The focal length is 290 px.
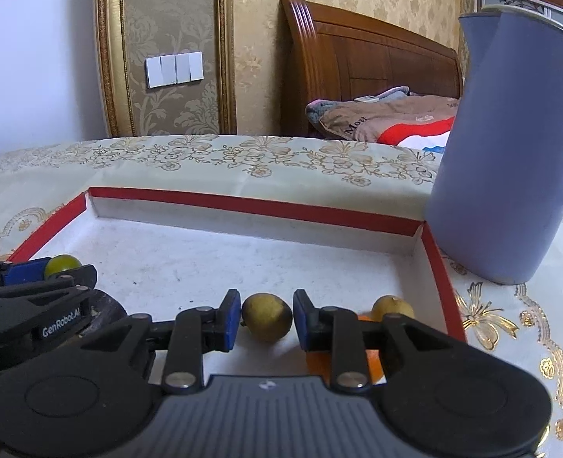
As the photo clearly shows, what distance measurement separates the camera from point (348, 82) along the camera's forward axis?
108.8 cm

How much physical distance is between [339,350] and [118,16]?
873mm

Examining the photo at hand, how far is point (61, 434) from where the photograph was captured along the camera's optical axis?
0.03m

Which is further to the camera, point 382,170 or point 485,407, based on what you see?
point 382,170

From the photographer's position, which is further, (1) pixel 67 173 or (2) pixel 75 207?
(1) pixel 67 173

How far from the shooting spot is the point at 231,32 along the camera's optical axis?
767 millimetres

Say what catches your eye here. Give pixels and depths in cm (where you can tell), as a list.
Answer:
- orange fruit [372,359]
- tall lavender kettle [510,152]: 17.4 cm
- yellow-green fruit [266,317]: 13.9 cm

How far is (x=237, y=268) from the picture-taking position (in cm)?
22.0

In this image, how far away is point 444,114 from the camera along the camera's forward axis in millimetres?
1174

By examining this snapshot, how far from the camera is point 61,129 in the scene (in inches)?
25.98

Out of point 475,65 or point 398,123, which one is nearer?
point 475,65

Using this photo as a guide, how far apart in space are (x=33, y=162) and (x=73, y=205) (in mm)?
357

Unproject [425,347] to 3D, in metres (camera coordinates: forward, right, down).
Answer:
(0.074, 0.043, 0.035)

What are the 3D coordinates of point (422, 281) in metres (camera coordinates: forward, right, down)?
(0.201, 0.106, 0.039)

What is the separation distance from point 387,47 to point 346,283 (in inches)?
57.26

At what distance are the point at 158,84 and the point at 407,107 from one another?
0.99m

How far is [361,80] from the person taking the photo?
1.14 metres

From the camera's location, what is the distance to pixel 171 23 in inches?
25.46
